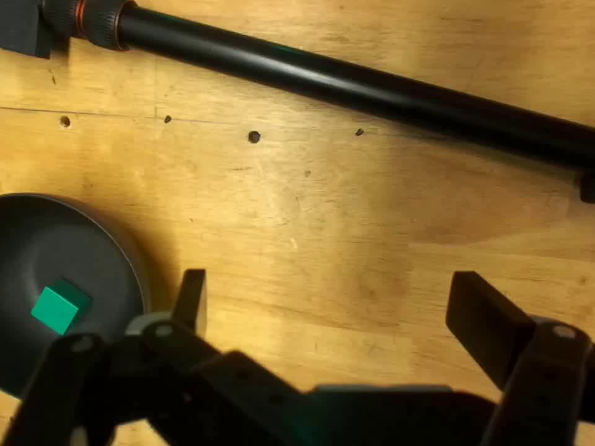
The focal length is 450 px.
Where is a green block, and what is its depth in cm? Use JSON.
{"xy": [62, 305], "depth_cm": 38.1}
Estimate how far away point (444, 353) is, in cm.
34.9
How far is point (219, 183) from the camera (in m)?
0.36
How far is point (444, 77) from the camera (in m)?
0.31
